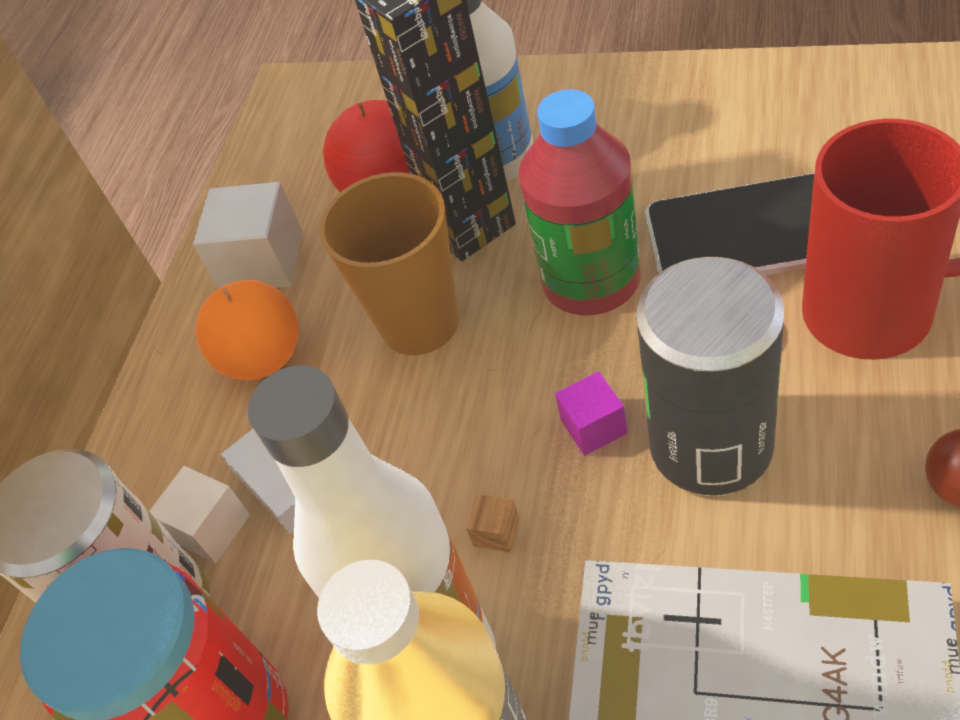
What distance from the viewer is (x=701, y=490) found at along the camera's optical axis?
550 mm

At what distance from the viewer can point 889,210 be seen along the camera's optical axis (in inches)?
23.16

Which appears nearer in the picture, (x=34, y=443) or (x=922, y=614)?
(x=922, y=614)

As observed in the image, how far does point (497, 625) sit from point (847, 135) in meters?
0.309

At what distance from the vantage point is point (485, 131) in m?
0.631

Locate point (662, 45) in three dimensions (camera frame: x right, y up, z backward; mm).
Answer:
(314, 542, -1818)

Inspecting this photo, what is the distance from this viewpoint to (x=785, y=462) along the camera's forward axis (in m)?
0.562

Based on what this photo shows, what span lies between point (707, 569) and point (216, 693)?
0.236 meters

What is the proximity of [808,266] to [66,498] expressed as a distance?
0.398 m

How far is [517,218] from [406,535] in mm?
347

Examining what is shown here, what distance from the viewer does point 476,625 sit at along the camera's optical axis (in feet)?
1.251

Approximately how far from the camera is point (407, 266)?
1.886 ft

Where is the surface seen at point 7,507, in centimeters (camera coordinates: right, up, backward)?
(-21.7, -6.8, -48.4)

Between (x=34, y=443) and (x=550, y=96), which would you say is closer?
(x=550, y=96)

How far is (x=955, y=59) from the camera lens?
0.718m

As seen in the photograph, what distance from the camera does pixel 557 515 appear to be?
568 millimetres

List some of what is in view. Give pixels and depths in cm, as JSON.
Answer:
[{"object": "block", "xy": [249, 235], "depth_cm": 66.8}, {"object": "cube", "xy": [200, 513], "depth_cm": 57.0}]

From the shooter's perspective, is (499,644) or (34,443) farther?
(34,443)
